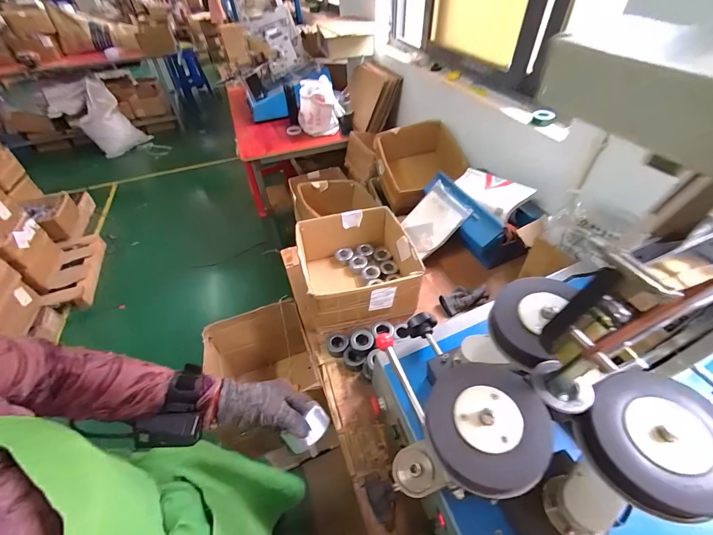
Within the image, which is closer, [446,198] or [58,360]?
[58,360]

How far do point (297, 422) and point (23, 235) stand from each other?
212.2 cm

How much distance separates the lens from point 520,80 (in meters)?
1.101

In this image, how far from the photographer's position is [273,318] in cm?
101.2

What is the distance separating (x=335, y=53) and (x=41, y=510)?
204.1 cm

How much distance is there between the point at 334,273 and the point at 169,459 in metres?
0.707

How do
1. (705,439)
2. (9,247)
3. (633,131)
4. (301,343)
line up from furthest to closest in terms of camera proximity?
(9,247) > (301,343) > (705,439) > (633,131)

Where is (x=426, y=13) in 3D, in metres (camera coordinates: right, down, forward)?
(0.325, -1.186, 1.459)

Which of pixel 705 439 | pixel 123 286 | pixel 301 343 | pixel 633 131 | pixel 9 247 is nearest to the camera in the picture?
pixel 633 131

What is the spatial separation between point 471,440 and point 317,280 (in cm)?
78.5

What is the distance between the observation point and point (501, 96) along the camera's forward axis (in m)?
1.177

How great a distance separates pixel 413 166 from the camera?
59.43 inches

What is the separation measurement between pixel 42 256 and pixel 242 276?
105.5 cm

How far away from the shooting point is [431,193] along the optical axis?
1109 mm

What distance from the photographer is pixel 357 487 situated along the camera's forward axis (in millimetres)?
666

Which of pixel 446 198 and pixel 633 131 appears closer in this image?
pixel 633 131

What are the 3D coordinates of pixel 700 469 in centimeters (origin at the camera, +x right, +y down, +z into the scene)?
(33.1, 19.4, 30.1)

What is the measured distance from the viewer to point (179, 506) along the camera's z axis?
0.384 meters

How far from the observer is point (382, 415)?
2.476 feet

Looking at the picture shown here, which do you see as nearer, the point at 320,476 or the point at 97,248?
the point at 320,476

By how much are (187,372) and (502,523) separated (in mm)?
509

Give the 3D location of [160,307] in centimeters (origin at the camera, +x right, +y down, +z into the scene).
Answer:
(-128.0, 26.4, 204.7)

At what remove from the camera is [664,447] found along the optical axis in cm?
31.5
